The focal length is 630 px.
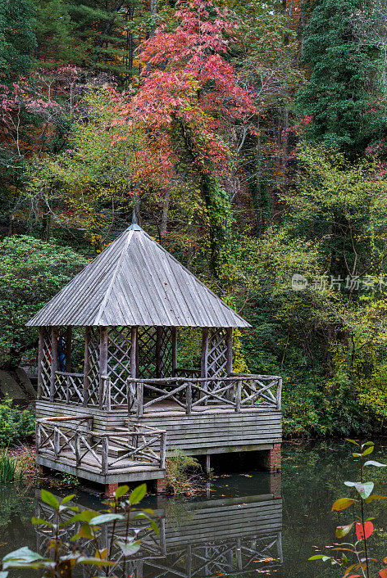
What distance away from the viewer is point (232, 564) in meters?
8.10

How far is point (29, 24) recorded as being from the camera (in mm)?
24566

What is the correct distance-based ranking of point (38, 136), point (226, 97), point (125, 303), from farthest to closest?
point (38, 136)
point (226, 97)
point (125, 303)

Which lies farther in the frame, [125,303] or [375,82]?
[375,82]

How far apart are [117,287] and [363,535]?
429 inches

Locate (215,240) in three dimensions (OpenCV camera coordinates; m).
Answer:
(0.66, -1.49, 19.01)

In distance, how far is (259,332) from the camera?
2178cm

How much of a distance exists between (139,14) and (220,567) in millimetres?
31642

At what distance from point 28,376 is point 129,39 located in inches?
711

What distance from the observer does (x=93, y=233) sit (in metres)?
22.7

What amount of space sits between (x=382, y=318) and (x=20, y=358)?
36.1 feet

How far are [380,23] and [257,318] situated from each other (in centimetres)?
1092

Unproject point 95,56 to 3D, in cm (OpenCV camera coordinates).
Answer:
(-461, -1094, 2938)

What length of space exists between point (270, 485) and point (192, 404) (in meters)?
2.37

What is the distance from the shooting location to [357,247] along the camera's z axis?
70.6 ft

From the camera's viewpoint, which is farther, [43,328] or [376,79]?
[376,79]

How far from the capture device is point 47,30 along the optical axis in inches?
1061

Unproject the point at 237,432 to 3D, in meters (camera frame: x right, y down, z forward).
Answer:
(0.97, 3.19, 13.87)

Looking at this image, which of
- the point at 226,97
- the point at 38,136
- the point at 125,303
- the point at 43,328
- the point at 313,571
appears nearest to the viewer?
the point at 313,571

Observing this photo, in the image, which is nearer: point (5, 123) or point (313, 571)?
point (313, 571)

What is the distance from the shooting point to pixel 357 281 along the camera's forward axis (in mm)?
20578

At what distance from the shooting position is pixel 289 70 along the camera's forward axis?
22.7 metres

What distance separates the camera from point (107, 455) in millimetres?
11251
